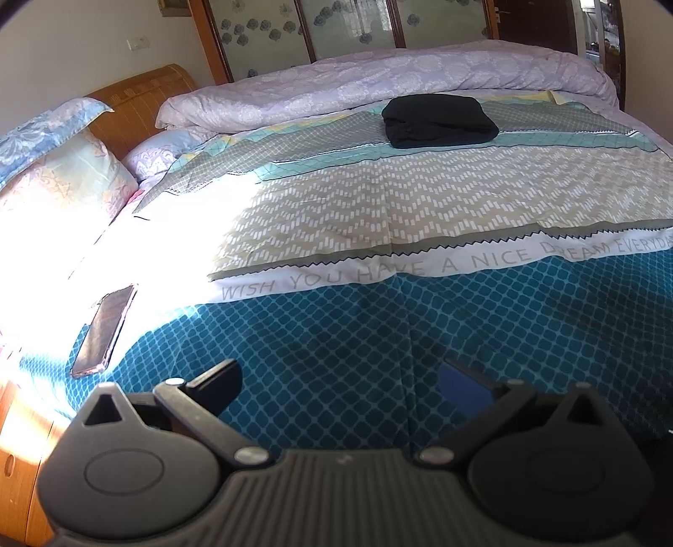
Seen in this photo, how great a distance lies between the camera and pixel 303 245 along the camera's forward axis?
0.368 meters

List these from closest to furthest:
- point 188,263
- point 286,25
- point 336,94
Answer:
point 188,263, point 336,94, point 286,25

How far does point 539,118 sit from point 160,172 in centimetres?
111.7

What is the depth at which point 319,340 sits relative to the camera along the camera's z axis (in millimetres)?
251

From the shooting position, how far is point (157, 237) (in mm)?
498

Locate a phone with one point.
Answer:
(105,332)

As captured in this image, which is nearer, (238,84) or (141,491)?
(141,491)

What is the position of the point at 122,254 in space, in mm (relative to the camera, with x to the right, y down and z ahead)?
(-431, -69, 495)

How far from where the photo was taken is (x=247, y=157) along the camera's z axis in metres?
0.687

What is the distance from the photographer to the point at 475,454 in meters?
0.061

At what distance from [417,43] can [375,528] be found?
2438 mm

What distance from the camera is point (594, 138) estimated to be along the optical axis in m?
0.461

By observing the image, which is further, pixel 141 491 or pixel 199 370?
pixel 199 370

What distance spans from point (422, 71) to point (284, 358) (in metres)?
1.072

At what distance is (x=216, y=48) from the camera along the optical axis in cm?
166.1

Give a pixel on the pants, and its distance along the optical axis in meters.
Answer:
(440, 120), 0.522 meters

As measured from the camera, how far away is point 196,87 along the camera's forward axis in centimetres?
149.4

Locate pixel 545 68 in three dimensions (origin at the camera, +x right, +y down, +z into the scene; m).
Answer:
(0.720, -0.792, 0.732)

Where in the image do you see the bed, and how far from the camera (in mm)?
(336, 319), 264 mm

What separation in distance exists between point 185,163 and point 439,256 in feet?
2.728

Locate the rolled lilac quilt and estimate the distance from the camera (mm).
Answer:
[378,80], 902 mm
